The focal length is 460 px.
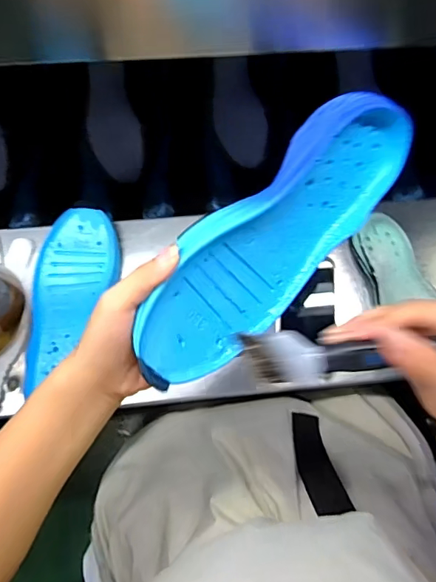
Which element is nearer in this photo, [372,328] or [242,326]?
[372,328]

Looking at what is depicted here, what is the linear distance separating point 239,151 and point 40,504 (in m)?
0.51

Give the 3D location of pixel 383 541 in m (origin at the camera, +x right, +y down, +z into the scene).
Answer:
(0.109, 0.160, 0.309)

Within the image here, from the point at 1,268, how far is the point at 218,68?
0.41 metres

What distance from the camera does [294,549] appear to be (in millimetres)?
288

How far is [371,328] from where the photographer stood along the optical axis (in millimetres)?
273

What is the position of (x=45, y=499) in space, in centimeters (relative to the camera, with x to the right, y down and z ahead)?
(-11.4, 13.9, 35.2)

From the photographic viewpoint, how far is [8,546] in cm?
34.6

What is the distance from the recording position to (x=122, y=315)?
31.4cm

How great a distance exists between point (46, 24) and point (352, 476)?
0.57m

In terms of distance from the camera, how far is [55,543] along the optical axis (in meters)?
1.16

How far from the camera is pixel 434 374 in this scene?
0.845 feet

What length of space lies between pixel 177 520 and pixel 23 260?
36.7 cm

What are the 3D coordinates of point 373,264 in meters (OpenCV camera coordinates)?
(0.201, -0.036, 0.573)

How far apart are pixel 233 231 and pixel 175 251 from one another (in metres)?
0.05

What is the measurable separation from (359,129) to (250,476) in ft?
1.07

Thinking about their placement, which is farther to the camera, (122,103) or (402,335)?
(122,103)

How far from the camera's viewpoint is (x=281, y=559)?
0.904 ft

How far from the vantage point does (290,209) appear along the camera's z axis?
34.8cm

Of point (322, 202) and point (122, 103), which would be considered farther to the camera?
point (122, 103)

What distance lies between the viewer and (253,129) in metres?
0.68

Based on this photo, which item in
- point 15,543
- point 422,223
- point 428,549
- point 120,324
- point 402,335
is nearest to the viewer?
point 402,335

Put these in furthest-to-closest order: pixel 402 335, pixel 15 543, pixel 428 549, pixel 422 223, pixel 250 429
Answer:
pixel 422 223, pixel 250 429, pixel 428 549, pixel 15 543, pixel 402 335
